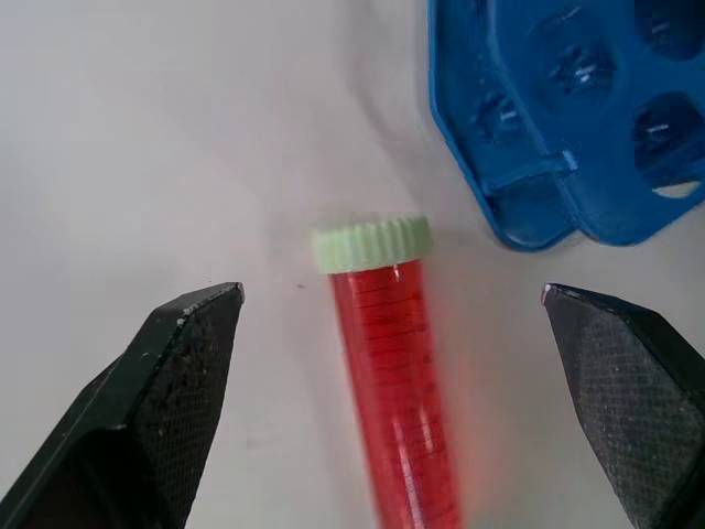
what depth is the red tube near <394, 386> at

~0.129 m

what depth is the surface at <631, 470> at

~0.070 m

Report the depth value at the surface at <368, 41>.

~0.137 m

